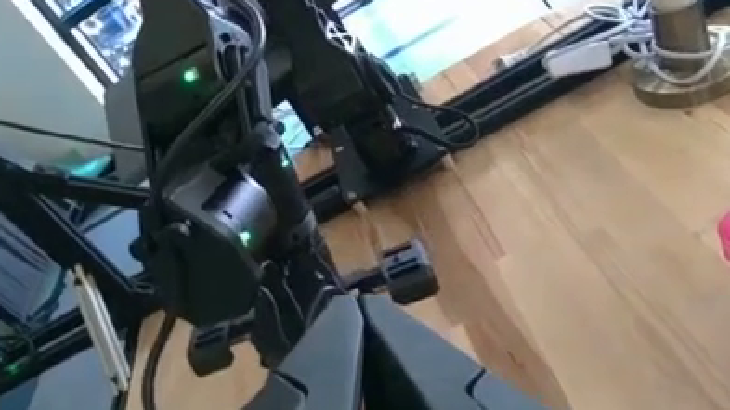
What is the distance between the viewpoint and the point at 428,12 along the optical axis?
10.404 feet

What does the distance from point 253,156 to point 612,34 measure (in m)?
0.423

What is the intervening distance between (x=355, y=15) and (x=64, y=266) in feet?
10.602

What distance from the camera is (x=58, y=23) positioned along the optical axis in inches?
127.51

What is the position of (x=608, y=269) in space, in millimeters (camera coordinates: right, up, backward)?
(179, -48, -462)

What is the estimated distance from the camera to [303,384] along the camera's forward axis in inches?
2.72

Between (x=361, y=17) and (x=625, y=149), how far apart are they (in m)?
3.258

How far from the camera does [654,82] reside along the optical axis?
1.859 ft

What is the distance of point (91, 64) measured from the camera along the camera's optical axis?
11.147ft

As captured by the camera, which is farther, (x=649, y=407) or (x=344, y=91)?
(x=344, y=91)

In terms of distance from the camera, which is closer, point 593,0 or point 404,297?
point 404,297

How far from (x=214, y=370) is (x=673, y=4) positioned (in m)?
0.469

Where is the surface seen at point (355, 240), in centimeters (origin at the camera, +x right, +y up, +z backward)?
(-1.1, -3.7, -63.2)

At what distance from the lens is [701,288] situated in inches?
16.51

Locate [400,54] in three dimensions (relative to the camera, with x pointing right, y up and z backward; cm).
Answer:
(16.3, 72.6, -294.2)

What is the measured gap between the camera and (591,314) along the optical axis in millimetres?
443

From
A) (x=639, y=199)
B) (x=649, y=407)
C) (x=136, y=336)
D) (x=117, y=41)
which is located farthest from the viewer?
(x=117, y=41)

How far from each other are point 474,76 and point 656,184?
296 millimetres

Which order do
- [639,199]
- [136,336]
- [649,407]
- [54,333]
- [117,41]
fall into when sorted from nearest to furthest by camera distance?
[649,407]
[639,199]
[136,336]
[54,333]
[117,41]

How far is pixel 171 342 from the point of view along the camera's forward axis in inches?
25.77

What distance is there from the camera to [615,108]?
0.590 metres

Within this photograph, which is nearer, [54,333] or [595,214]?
[595,214]

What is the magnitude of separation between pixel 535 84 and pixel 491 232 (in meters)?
0.194
